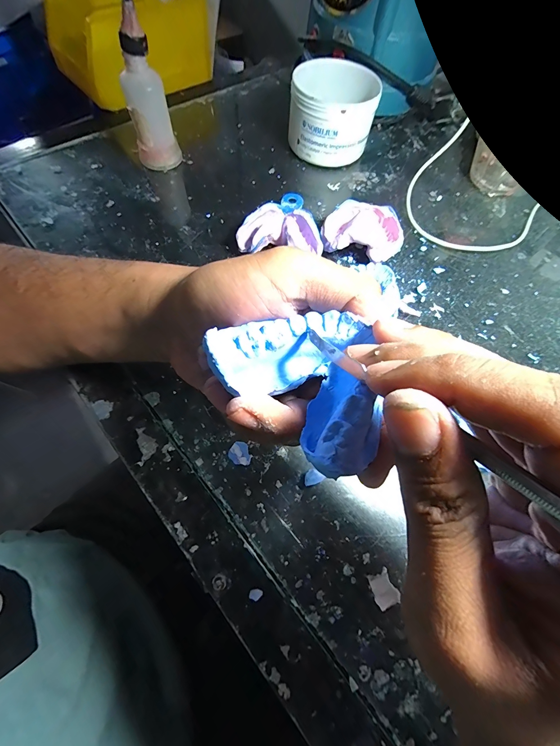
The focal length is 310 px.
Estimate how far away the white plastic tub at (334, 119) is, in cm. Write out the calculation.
Edges: (334, 58), (334, 168)
Real size ≈ 12.1 cm
Size in pixels = 168 - 58 = 110 px
Distance from the camera = focal length × real size / size in pixels = 310 × 12.1 / 110 = 34.1 cm
